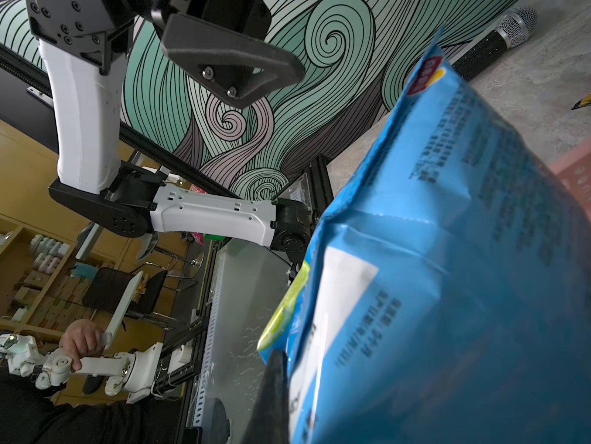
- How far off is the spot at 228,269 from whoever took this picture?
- 80 centimeters
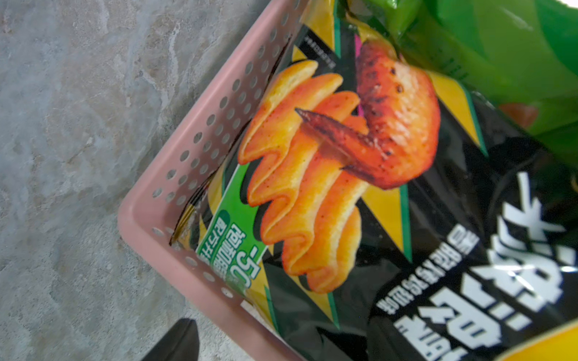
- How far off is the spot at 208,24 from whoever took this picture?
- 27 centimeters
